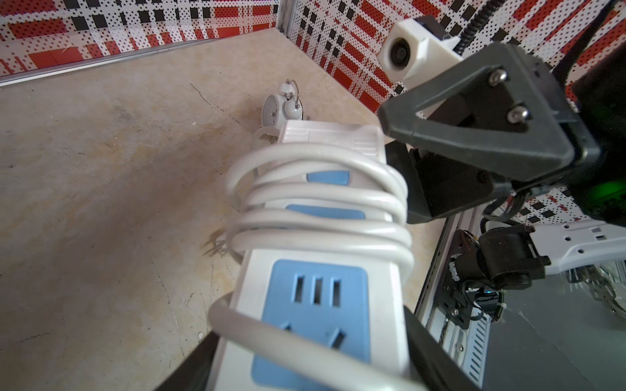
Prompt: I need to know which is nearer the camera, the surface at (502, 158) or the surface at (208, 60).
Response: the surface at (502, 158)

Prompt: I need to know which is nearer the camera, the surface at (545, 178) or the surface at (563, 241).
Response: the surface at (545, 178)

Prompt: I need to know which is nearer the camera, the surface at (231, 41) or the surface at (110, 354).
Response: the surface at (110, 354)

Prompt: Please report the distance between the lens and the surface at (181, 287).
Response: 11.4 in

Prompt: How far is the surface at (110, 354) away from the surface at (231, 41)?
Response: 25.2 in

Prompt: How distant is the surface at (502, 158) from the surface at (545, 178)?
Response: 1.6 in

